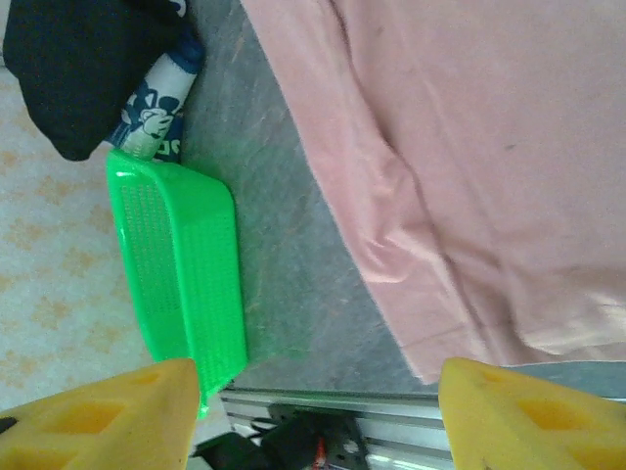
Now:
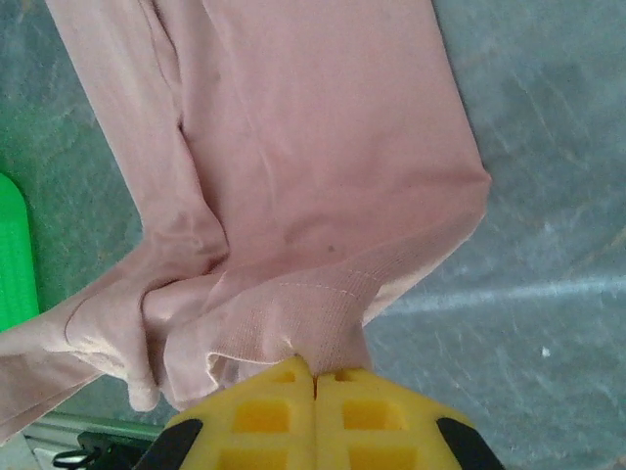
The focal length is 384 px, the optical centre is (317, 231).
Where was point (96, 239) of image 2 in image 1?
[283, 218]
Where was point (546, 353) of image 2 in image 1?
out of view
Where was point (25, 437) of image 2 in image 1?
[227, 413]
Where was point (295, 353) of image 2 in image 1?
moved
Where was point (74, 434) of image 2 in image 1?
[264, 407]
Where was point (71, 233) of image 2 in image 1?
[265, 218]
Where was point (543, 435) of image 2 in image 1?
out of view
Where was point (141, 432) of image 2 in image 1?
[320, 399]
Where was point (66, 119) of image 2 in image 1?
[262, 123]
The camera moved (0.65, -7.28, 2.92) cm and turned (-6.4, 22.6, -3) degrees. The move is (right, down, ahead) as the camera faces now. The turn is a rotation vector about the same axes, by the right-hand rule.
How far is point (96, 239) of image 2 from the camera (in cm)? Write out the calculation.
Same point in image 1: (283, 218)
Lens distortion: small
Without the rotation = (283, 218) rotated by (6.4, -22.6, 3) degrees = (116, 163)
Parallax in y = 163 - 239 = -76 px
Pixels from centre = 163 - 231 = -68 px
Depth = (focal length * move down - pixels from centre * move ahead) / parallax = (384 * (-7.28) - (-68) * 2.92) / (-76) = (-2795.52 - (-198.56)) / (-76) = -2596.96 / (-76) = 34.2 cm
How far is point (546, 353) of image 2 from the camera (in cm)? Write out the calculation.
Same point in image 1: out of view, so can't triangulate
Depth by eye ~ 18.8 cm
